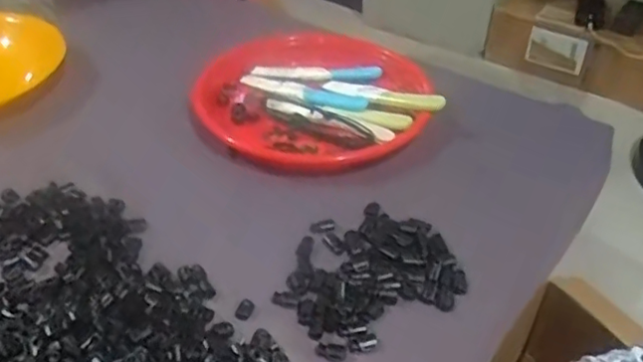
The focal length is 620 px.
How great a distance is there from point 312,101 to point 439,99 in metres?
0.140

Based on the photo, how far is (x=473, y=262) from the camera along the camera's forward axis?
767mm

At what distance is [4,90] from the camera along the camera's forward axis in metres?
0.761

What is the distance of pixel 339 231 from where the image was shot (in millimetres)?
545

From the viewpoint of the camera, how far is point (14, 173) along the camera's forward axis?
588 millimetres

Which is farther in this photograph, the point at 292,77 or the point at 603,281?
the point at 603,281

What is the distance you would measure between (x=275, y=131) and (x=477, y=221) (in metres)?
0.274

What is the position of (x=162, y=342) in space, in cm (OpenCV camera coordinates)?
(-11.0, 11.2, 42.5)

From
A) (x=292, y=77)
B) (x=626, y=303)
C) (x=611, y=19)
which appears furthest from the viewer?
(x=611, y=19)

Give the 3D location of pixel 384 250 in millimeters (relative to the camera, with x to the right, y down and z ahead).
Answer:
(53, 58, 517)

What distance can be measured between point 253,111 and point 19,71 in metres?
0.314

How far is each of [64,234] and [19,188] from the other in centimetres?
8.7

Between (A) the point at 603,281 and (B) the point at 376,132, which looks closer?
(B) the point at 376,132

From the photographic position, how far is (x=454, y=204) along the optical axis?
0.731 meters

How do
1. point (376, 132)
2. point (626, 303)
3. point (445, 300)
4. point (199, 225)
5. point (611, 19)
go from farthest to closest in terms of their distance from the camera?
point (611, 19), point (626, 303), point (376, 132), point (199, 225), point (445, 300)

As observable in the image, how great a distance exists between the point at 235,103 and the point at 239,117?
23 mm

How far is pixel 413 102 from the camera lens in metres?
0.666

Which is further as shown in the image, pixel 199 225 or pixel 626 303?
pixel 626 303

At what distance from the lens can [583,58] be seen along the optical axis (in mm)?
1803

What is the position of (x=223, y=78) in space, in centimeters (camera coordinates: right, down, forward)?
(-11.6, -12.2, 72.7)

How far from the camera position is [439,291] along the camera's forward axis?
19.24 inches

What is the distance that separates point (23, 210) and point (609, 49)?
5.439 feet

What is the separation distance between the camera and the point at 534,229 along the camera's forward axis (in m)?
0.745
